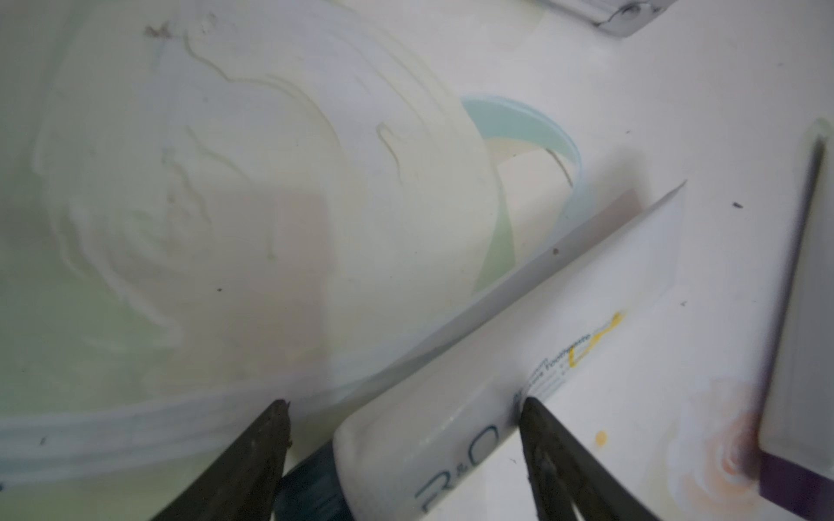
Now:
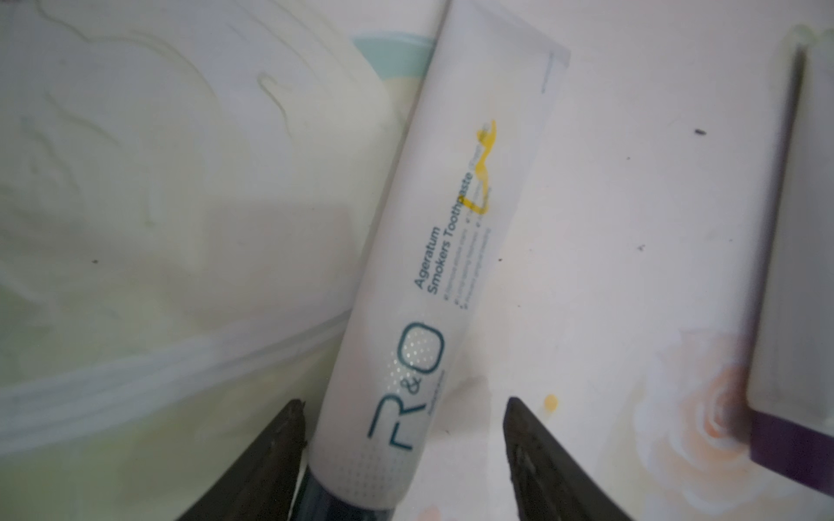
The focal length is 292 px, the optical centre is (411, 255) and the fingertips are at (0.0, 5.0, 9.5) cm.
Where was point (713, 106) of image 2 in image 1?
[749, 183]
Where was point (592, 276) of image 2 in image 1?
[643, 327]
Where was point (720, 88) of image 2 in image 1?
[755, 168]
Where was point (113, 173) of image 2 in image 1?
[242, 207]
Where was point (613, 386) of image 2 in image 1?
[653, 425]
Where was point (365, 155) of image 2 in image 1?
[465, 206]
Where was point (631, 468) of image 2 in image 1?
[661, 498]
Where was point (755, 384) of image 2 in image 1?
[767, 429]
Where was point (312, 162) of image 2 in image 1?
[419, 209]
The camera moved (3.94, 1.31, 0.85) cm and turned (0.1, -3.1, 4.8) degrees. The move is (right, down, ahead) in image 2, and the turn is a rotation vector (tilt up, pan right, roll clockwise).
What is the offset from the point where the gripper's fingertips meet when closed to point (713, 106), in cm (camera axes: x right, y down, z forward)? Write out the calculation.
Match in image 1: (749, 183)
Lens distortion: small
With the camera's turn undone = (749, 183) rotated by (-0.1, 3.1, -4.8) degrees = (780, 148)
Shift in x = 780 - 713 = 67 px
Pixels from centre = 780 - 411 = 369 px
Depth = (focal length * move right - pixels from centre * move ahead) / shift = (292 * 3.94 - 369 * 0.85) / 67 = (1150.48 - 313.65) / 67 = 836.83 / 67 = 12.5 cm
Right of the camera ≈ 13.0 cm
Down from the camera ≈ -6.0 cm
From the fingertips = (right, down, depth) - fingertips = (13.0, -6.0, 12.5) - (0.0, 5.0, 9.5) = (13.0, -11.0, 3.0) cm
If I closed now, would that point be between the fingertips? no
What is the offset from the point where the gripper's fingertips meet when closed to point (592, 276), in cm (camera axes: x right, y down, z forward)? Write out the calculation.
Match in image 1: (643, 327)
Lens distortion: small
With the camera's turn undone = (643, 327) rotated by (-0.1, 3.1, -4.8) degrees = (676, 310)
Shift in x = 676 - 592 = 84 px
Pixels from centre = 676 - 411 = 265 px
Depth = (focal length * move right - pixels from centre * move ahead) / shift = (292 * 3.94 - 265 * 0.85) / 84 = (1150.48 - 225.25) / 84 = 925.23 / 84 = 11.0 cm
Right of the camera = (x - centre x) * depth / focal length = (592 - 411) * 11.0 / 292 = 6.8 cm
Down from the camera = (y - centre y) * depth / focal length = (276 - 255) * 11.0 / 292 = 0.8 cm
From the fingertips = (right, down, depth) - fingertips = (6.8, 0.8, 11.0) - (0.0, 5.0, 9.5) = (6.8, -4.2, 1.5) cm
If I closed now, would that point be between the fingertips? no
